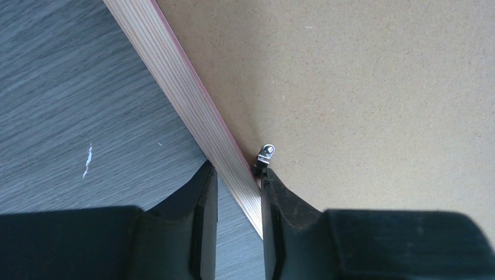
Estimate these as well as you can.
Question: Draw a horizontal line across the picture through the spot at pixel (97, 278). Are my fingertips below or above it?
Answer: above

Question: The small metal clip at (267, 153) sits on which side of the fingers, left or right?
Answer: right

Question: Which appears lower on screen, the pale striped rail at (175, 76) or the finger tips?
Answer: the finger tips

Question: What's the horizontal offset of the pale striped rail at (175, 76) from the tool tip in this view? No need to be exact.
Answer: left by 3 centimetres

